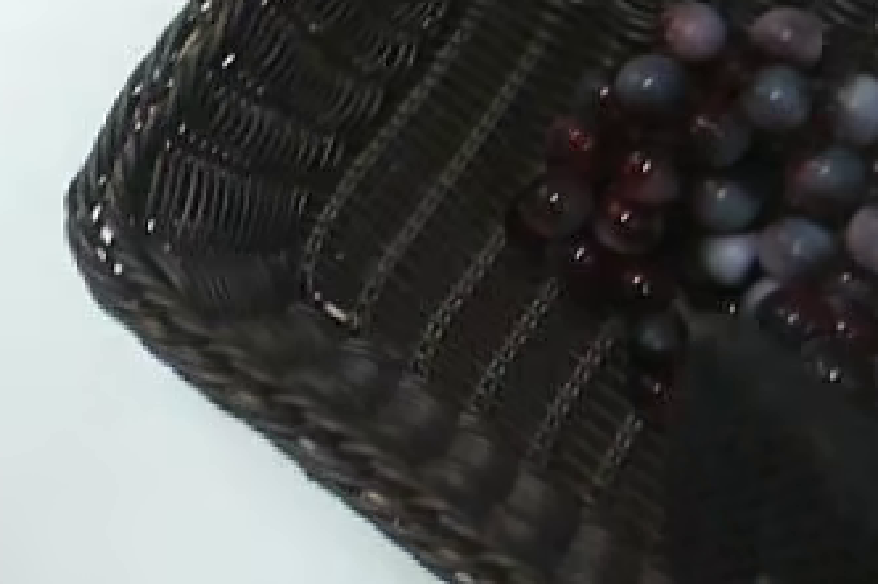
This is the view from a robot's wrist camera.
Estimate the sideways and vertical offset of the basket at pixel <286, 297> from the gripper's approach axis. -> Move 0.3 in left and 5.0 in down.
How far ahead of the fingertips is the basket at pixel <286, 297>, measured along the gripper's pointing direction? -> 9.7 in more.
